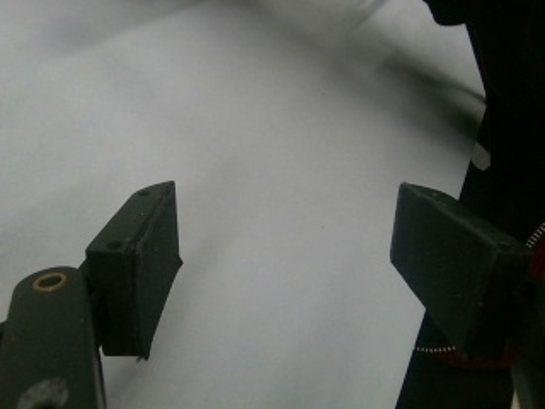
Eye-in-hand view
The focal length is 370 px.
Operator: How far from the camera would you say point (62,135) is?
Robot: About 14.9 centimetres.
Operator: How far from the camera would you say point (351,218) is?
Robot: About 20.3 centimetres.
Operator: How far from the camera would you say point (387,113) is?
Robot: About 26.5 centimetres.
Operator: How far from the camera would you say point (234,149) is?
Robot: About 18.8 centimetres.
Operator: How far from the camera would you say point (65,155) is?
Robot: About 14.6 centimetres.
